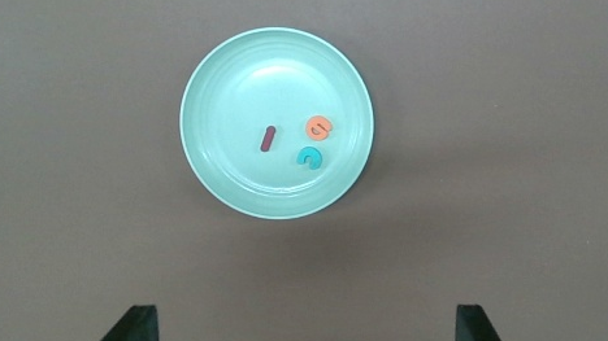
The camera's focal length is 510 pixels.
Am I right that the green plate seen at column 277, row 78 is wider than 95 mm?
Yes
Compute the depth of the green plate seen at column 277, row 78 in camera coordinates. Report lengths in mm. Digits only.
525
